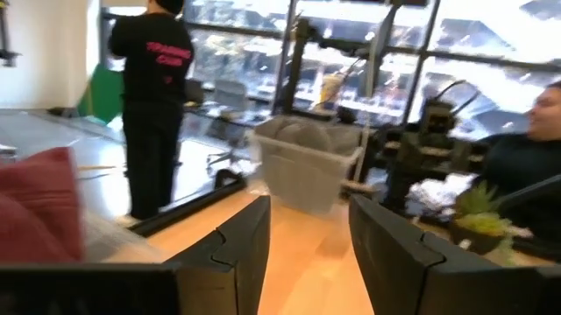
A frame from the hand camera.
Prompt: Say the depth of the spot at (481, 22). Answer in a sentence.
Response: The spot at (481, 22) sits 2.686 meters from the camera.

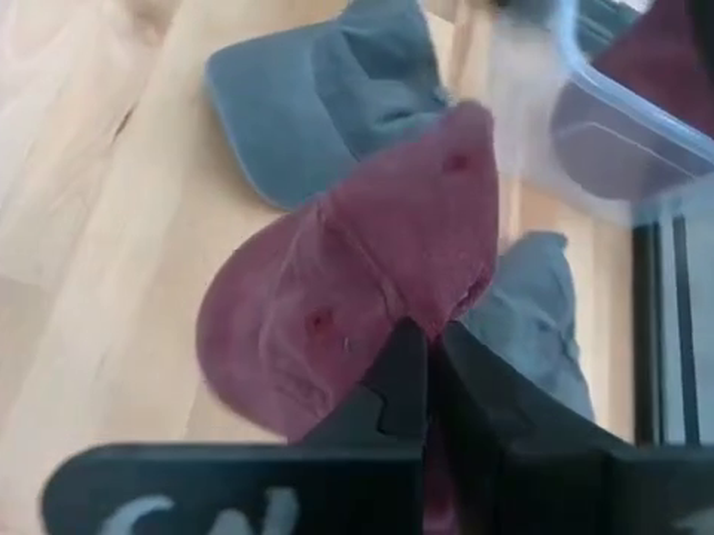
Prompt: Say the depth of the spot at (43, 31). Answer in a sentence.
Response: The spot at (43, 31) sits 0.326 meters from the camera.

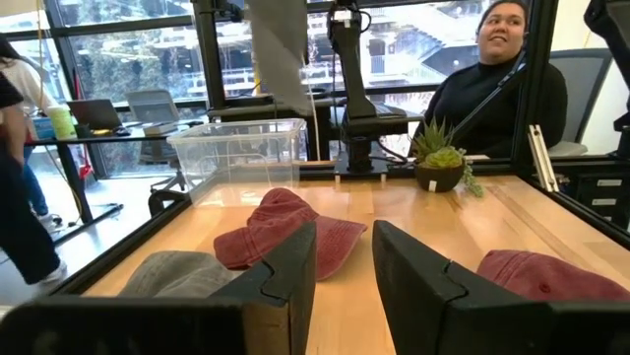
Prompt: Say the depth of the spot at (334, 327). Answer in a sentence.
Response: The spot at (334, 327) sits 0.325 meters from the camera.

